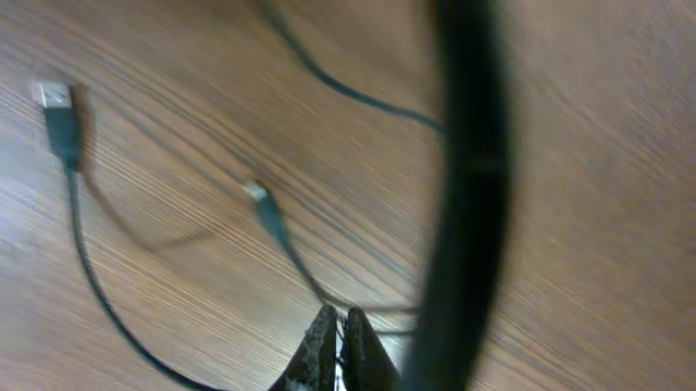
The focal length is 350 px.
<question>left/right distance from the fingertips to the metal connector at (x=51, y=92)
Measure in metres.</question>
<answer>0.168 m left</answer>
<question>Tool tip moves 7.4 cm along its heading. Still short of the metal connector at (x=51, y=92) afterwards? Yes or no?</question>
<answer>yes</answer>
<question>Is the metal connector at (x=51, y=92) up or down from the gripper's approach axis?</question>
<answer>up</answer>
